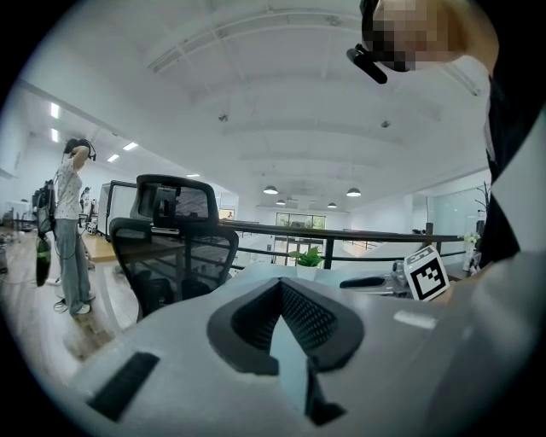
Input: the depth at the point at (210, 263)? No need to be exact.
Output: Approximately 0.5 m.
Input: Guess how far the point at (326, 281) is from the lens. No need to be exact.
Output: Looks like 0.6 m.
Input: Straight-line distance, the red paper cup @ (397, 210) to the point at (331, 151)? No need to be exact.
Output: I can't spot any red paper cup.
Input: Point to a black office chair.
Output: (175, 247)
